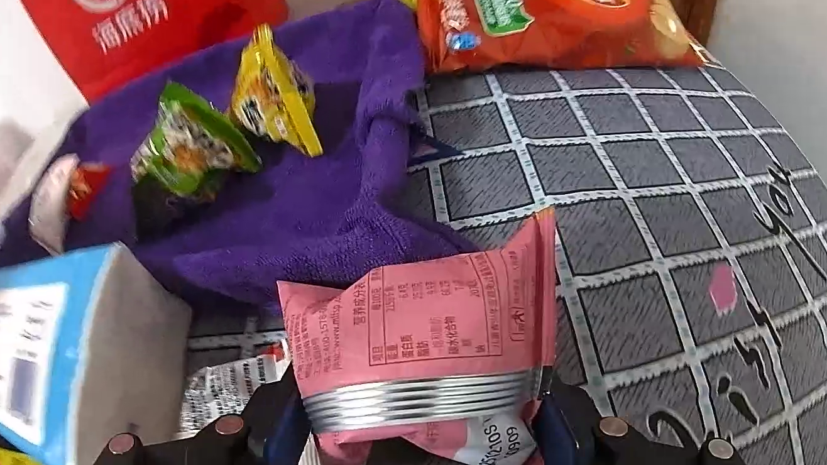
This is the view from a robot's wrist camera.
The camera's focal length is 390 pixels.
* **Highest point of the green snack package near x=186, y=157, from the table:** 2 inches
